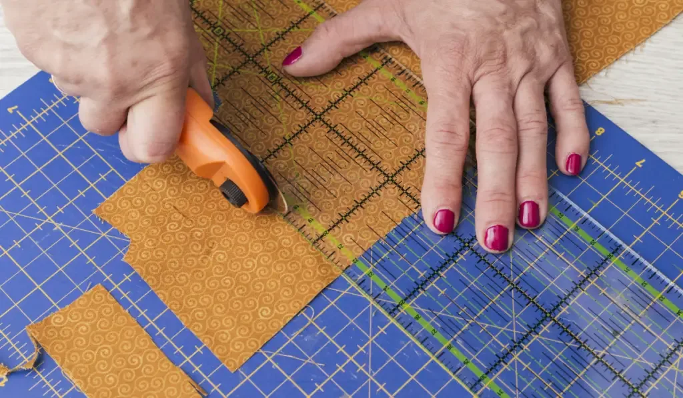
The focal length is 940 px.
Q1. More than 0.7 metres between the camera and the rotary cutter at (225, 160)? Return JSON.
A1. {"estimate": false}

